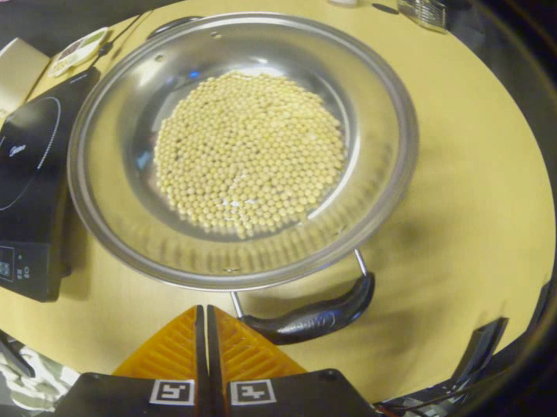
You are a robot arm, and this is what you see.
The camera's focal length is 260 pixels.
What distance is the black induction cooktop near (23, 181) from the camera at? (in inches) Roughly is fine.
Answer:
around 7 inches
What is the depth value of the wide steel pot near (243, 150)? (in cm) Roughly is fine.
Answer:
around 22 centimeters
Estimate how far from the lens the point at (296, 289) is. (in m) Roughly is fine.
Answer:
around 0.19 meters
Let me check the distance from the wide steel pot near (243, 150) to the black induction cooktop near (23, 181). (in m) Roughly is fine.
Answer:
around 0.27 meters
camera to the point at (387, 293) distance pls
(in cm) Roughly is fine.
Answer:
around 19 centimeters
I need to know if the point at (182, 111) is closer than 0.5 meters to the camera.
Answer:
yes
